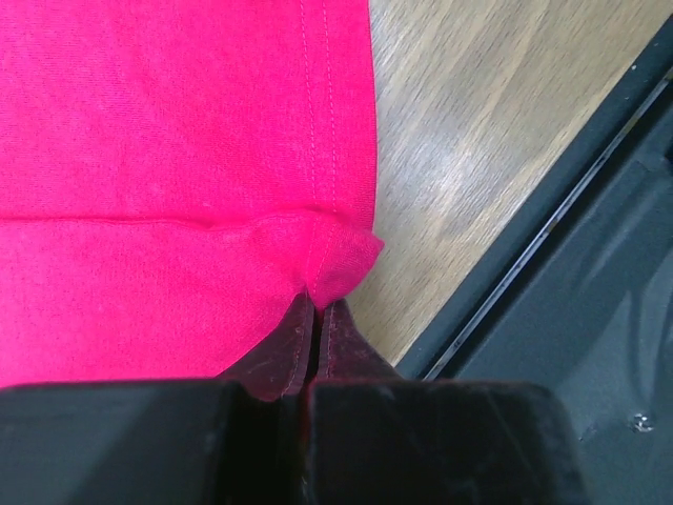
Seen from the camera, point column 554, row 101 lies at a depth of 0.143 m.
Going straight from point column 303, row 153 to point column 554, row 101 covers 0.090 m.
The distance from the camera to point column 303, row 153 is 0.142 m.
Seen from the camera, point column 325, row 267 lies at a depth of 0.138 m.
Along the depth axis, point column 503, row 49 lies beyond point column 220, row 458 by 0.103 m.
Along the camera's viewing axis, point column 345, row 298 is 0.153 m out.
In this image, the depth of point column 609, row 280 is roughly 0.159 m.
